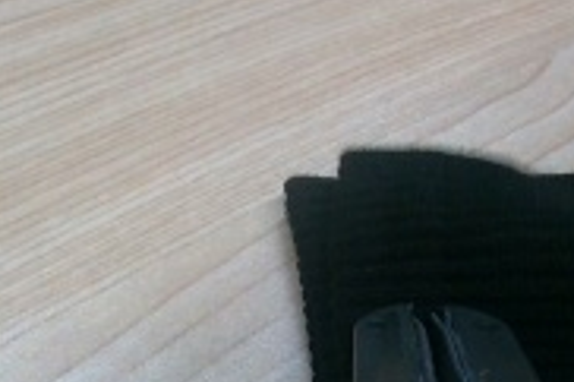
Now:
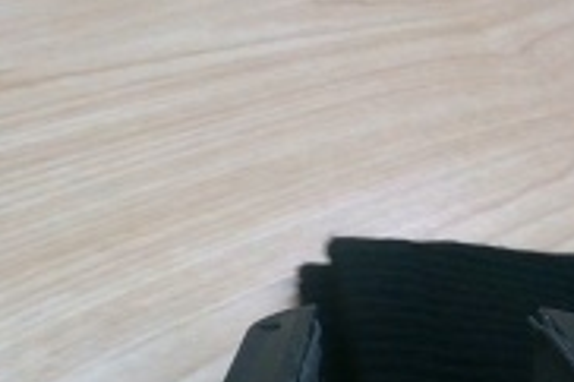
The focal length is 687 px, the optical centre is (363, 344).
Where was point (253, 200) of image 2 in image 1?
[146, 151]
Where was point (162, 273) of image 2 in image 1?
[33, 252]
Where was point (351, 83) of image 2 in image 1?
out of view
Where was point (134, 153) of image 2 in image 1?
[1, 108]
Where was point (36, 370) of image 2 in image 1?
out of view
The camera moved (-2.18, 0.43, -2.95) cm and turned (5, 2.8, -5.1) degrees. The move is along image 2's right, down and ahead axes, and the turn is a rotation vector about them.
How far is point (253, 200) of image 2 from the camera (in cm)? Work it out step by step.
Match in image 1: (146, 151)
Lens distortion: small
Corrected for the turn = (146, 151) rotated by (-5, -2.8, 5.1) degrees = (129, 192)
Disparity in x = 129 − 253 = -124 px
Pixels from centre = 129 − 363 = -234 px
Depth = (focal length × move right − pixels from centre × move ahead) / disparity = (687 × (-2.18) − (-234) × (-2.95)) / (-124) = (-1497.66 − 690.3) / (-124) = -2187.96 / (-124) = 17.6 cm
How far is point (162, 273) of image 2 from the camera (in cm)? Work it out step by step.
Match in image 1: (33, 252)
Lens distortion: small
Corrected for the turn = (33, 252) rotated by (-5, -2.8, 5.1) degrees = (1, 280)
Disparity in x = 1 − 162 = -161 px
Pixels from centre = 1 − 363 = -362 px
Depth = (focal length × move right − pixels from centre × move ahead) / disparity = (687 × (-2.18) − (-362) × (-2.95)) / (-161) = (-1497.66 − 1067.9) / (-161) = -2565.56 / (-161) = 15.9 cm
